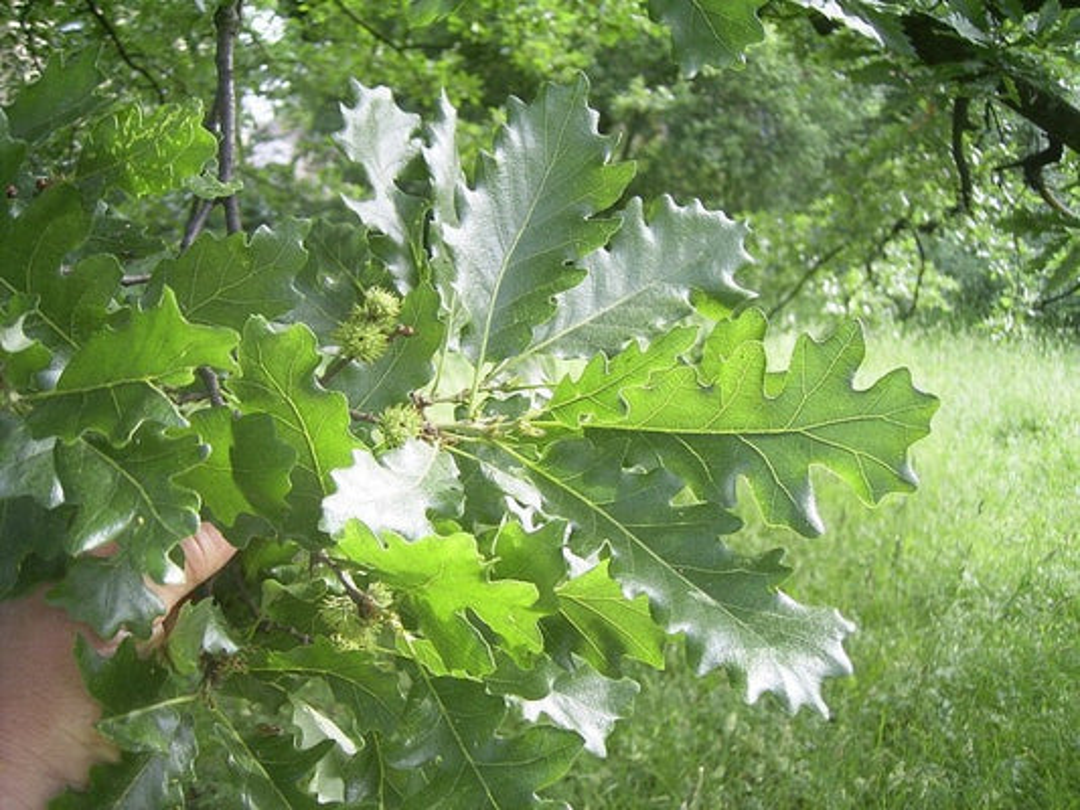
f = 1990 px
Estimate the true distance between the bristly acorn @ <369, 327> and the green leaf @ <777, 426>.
13.2 centimetres
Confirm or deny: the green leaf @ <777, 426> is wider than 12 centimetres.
nope
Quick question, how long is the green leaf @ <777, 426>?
10.6 centimetres
